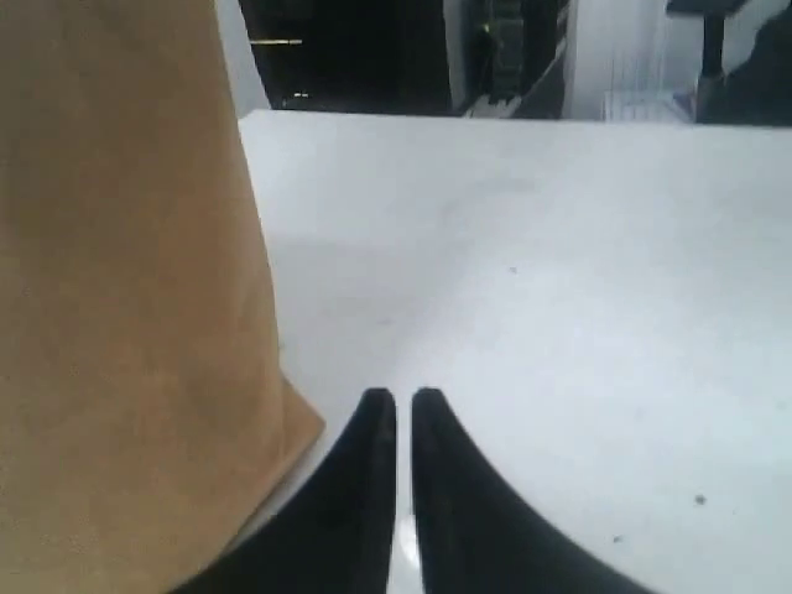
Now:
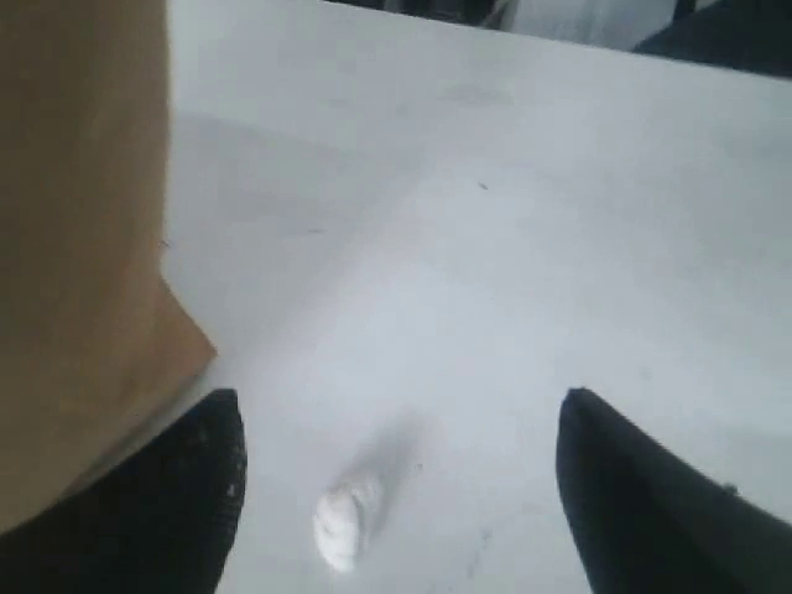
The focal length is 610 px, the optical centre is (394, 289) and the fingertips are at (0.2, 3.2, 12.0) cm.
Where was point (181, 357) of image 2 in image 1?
[303, 429]
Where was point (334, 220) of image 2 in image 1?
[400, 313]
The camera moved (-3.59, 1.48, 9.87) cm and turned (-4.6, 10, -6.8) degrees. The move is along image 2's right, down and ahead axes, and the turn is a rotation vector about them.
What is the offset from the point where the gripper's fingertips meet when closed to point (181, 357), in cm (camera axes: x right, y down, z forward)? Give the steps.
Same point in image 1: (303, 429)
Lens distortion: small
Without the rotation = (303, 429) rotated by (4.6, -10, 6.8) degrees = (179, 365)
Disparity in y = 365 - 357 = 8 px, too small to triangulate
Estimated depth ≈ 22.4 cm
Right of the camera = (x - centre x) · depth / focal length = (181 - 394) · 22.4 / 610 = -7.8 cm
Down from the camera = (y - centre y) · depth / focal length = (357 - 289) · 22.4 / 610 = 2.5 cm
From the fingertips = (right, down, depth) - fingertips = (-7.8, 2.5, 22.4) - (0.2, 3.2, 12.0) = (-8.0, -0.7, 10.4) cm
Between the fingers? no
